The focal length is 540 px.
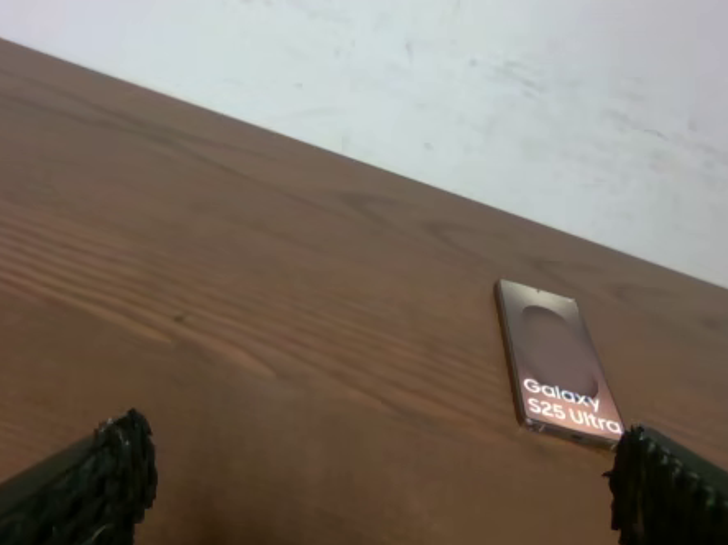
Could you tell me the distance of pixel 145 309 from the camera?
1.092 feet

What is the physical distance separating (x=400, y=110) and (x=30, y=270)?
0.38m

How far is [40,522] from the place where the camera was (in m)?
0.07

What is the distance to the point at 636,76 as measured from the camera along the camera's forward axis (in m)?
0.52

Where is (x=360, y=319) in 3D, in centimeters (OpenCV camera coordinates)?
(-0.2, 3.3, 38.4)

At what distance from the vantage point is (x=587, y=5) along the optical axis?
0.49 m

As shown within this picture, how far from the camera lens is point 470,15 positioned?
51.2 centimetres

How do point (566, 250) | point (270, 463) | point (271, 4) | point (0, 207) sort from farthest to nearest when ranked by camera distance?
point (566, 250), point (271, 4), point (0, 207), point (270, 463)

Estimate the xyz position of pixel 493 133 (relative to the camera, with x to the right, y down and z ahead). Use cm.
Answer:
(14.0, -15.0, 57.0)

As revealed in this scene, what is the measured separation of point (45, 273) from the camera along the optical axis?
33.4 cm

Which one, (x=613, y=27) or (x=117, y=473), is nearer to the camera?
(x=117, y=473)

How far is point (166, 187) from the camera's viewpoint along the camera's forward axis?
0.45m

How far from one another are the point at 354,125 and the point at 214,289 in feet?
0.97

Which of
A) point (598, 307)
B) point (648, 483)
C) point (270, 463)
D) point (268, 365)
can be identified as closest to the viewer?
point (648, 483)

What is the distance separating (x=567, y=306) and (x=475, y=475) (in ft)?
0.70

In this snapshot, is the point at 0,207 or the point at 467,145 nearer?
the point at 0,207

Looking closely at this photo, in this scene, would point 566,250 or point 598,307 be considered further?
point 566,250

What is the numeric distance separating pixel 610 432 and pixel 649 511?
0.30 meters

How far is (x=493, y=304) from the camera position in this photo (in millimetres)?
451

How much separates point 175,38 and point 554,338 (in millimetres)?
484

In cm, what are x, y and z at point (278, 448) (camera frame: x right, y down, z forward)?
(-4.4, 9.2, 28.0)

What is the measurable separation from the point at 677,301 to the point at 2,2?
787mm

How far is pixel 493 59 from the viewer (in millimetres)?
531
